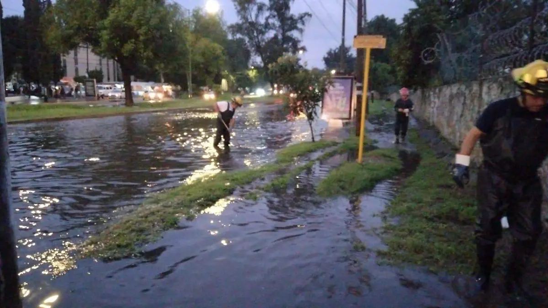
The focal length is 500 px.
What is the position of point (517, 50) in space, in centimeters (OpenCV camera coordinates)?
(368, -158, 759)

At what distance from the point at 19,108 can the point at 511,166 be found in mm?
29946

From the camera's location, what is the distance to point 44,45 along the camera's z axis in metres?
41.8

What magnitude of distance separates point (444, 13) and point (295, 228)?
1723 cm

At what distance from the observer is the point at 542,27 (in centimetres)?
700

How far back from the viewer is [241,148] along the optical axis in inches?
536

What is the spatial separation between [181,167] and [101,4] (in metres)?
23.9

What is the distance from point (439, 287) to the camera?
14.1ft

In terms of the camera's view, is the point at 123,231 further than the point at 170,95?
No

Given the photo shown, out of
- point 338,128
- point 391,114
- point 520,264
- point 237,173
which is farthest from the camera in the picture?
point 391,114

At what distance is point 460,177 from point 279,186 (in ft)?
14.6

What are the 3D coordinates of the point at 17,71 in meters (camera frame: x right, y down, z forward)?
(-26.95, -8.69, 52.77)

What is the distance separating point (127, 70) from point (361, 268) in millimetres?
31632

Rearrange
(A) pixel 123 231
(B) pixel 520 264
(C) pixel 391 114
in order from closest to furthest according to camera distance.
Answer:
(B) pixel 520 264 < (A) pixel 123 231 < (C) pixel 391 114

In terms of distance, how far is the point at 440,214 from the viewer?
6.32 meters

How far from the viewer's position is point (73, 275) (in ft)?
14.9

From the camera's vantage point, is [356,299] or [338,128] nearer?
[356,299]

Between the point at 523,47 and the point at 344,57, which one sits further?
the point at 344,57

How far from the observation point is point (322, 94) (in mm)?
14258

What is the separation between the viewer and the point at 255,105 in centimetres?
4603

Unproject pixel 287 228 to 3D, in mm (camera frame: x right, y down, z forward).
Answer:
(161, 904, 6097)

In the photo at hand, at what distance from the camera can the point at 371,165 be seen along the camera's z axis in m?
9.79

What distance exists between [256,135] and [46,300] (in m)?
13.6
